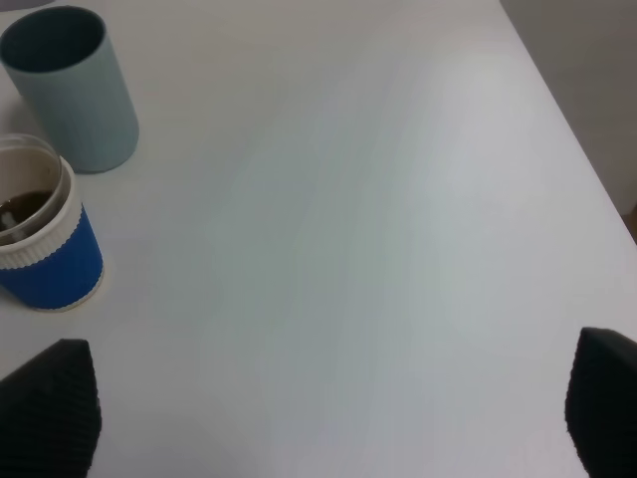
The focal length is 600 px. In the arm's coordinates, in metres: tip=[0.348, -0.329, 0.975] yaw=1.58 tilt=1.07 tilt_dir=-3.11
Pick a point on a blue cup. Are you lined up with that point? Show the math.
Blue cup: pixel (40, 240)
Going straight down, the gripper lands: below the image
Gap right in the image ≈ -0.157 m
Gap up in the image ≈ 0.151 m
Image right, in the arm's axes = (cos(yaw), sin(yaw)) = (cos(1.58), sin(1.58)) = (-0.009, 1.000)
Image up, in the arm's axes = (-sin(yaw), cos(yaw)) = (-1.000, -0.009)
Move = gap right × image right + gap up × image up = -0.157 × (-0.009, 1.000) + 0.151 × (-1.000, -0.009) = (-0.150, -0.158) m
Goal = tip + move = (0.348, -0.329) + (-0.150, -0.158) = (0.198, -0.487) m
Distance to move = √((-0.150)² + (-0.158)²) = 0.218 m
Lined up (within 0.02 m)? 0.218 ≥ 0.02, so no
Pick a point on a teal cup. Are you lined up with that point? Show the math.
Teal cup: pixel (70, 90)
Going straight down, the gripper lands: below the image
Gap right in the image ≈ -0.167 m
Gap up in the image ≈ 0.269 m
Image right, in the arm's axes = (cos(yaw), sin(yaw)) = (cos(1.58), sin(1.58)) = (-0.009, 1.000)
Image up, in the arm's axes = (-sin(yaw), cos(yaw)) = (-1.000, -0.009)
Move = gap right × image right + gap up × image up = -0.167 × (-0.009, 1.000) + 0.269 × (-1.000, -0.009) = (-0.267, -0.169) m
Goal = tip + move = (0.348, -0.329) + (-0.267, -0.169) = (0.081, -0.498) m
Distance to move = √((-0.267)² + (-0.169)²) = 0.316 m
Lined up (within 0.02 m)? 0.316 ≥ 0.02, so no
